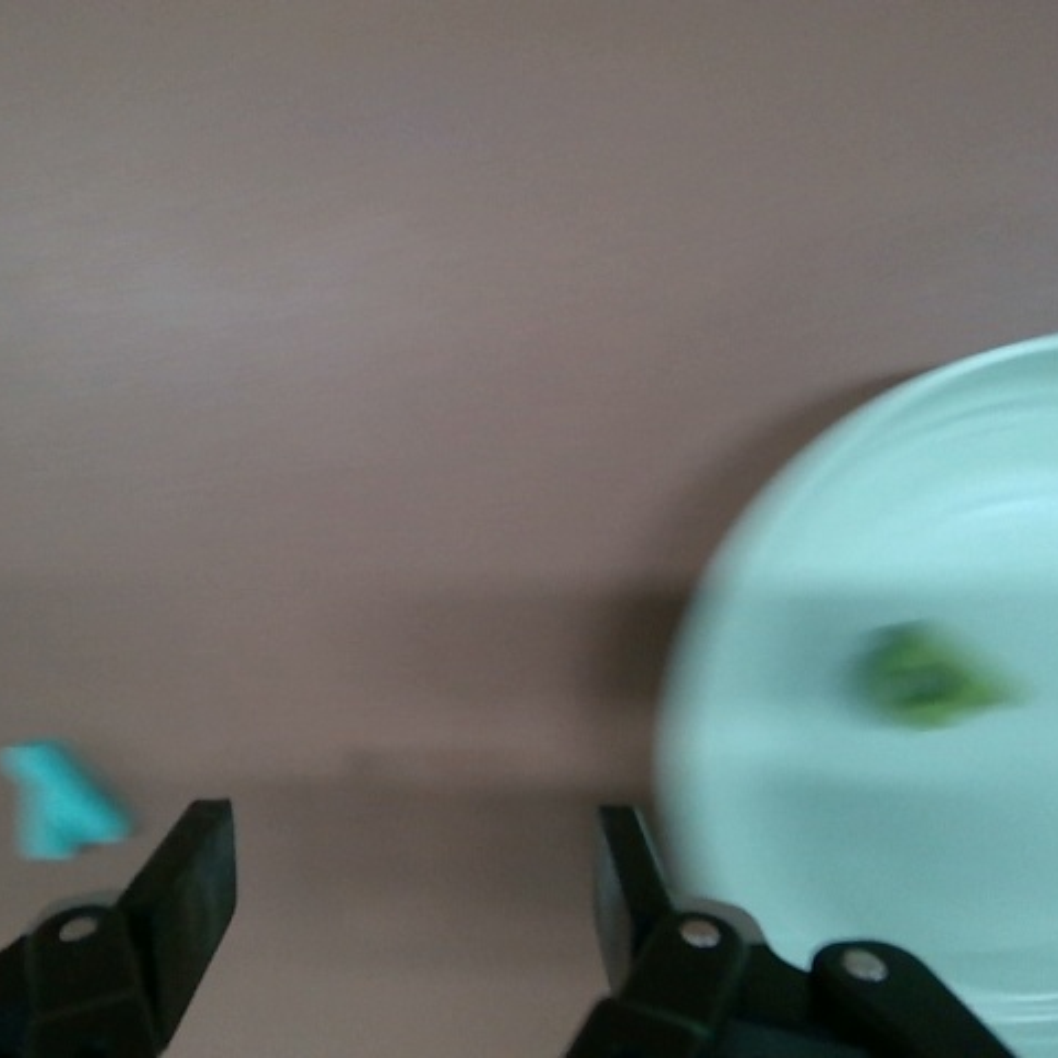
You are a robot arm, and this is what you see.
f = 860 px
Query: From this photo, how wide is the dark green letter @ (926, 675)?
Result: 2.3 centimeters.
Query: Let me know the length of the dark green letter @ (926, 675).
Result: 3.3 centimeters.
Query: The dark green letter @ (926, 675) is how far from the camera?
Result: 22.0 centimeters.
